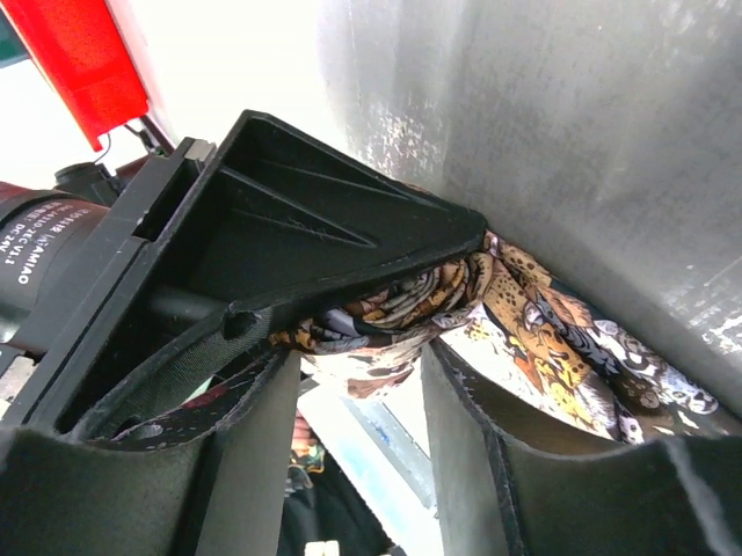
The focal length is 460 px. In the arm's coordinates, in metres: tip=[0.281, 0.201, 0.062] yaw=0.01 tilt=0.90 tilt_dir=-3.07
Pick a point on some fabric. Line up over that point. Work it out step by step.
Fabric: at (511, 319)
Where the gripper would land: (464, 270)
Error right in the picture ≈ 0.026 m
Error up in the picture ≈ 0.006 m (as if seen from straight overhead; perspective puts the point's pixel below the landing spot)
Picture right, in the arm's axes = (cos(yaw), sin(yaw)) = (cos(0.01), sin(0.01)) = (1.000, 0.010)
Picture up, in the arm's axes = (-sin(yaw), cos(yaw)) = (-0.010, 1.000)
Move = error right × picture right + error up × picture up = 0.026 × (1.000, 0.010) + 0.006 × (-0.010, 1.000) = (0.026, 0.006) m
Goal = tip + move = (0.281, 0.201) + (0.026, 0.006) = (0.307, 0.207) m
Distance to move = √(0.026² + 0.006²) = 0.027 m
Lined up before the move (within 0.02 m)? 0.027 ≥ 0.02, so no
